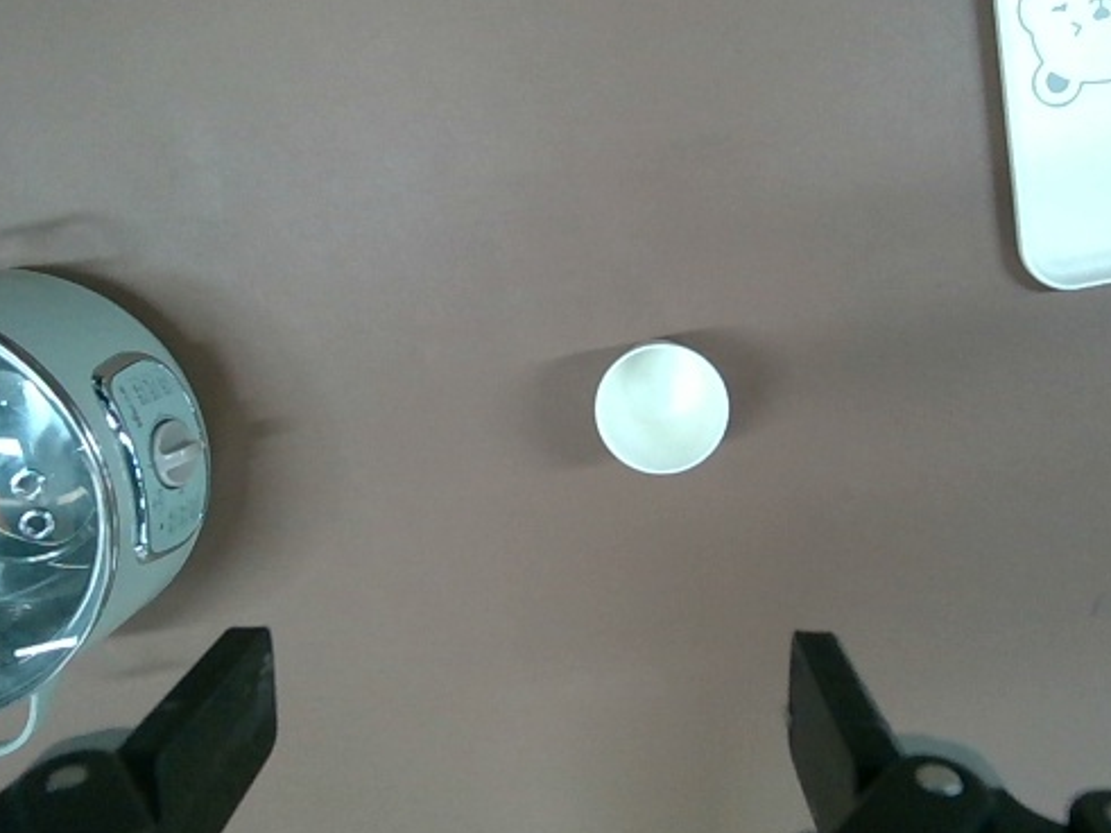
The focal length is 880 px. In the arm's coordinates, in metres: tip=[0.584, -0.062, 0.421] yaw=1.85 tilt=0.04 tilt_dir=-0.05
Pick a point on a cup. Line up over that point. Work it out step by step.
Cup: pixel (664, 408)
Spot straight below the gripper: (580, 357)
Error right in the picture ~ 0.050 m
Error up in the picture ~ -0.021 m
Picture right, in the arm's axes = (cos(yaw), sin(yaw)) = (cos(1.85), sin(1.85)) = (-0.276, 0.961)
Picture up, in the arm's axes = (-sin(yaw), cos(yaw)) = (-0.961, -0.276)
Move = error right * picture right + error up * picture up = 0.050 * (-0.276, 0.961) + (-0.021) * (-0.961, -0.276) = (0.006, 0.054) m
New position = tip + move = (0.584, -0.062) + (0.006, 0.054) = (0.590, -0.008) m
Length of the move = sqrt(0.006**2 + 0.054**2) = 0.054 m
Lined up already (within 0.02 m)? 0.054 >= 0.02, so no
